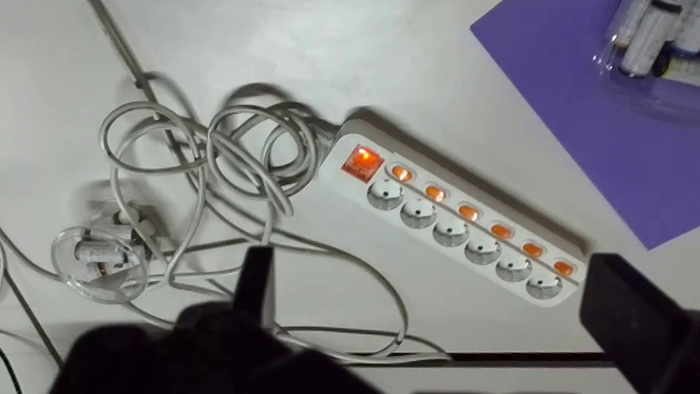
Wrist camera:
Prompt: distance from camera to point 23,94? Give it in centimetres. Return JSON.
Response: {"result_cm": 63.5}

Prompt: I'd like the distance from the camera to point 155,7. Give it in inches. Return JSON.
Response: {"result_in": 22.3}

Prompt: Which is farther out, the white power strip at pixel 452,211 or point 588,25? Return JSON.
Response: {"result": "white power strip at pixel 452,211"}

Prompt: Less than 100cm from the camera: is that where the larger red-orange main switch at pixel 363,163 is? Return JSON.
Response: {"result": true}

